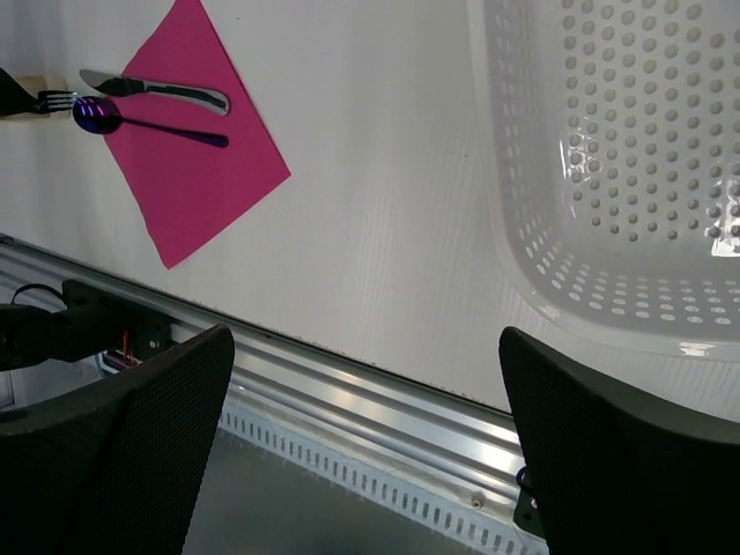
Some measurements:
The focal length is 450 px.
is point <345, 105> behind point <278, 383> depth-wise
Yes or no?

No.

Quick one: depth of point <142, 507>?

9.0 centimetres.

Find the depth of point <137, 51>.

45.6 centimetres.

What is the depth value of point <66, 331>?

49.1 centimetres.

How much is the distance from point <142, 507> to point <338, 94>?

33.7 centimetres.

From point <137, 51>, how far is point <345, 105>?

25.3 centimetres.

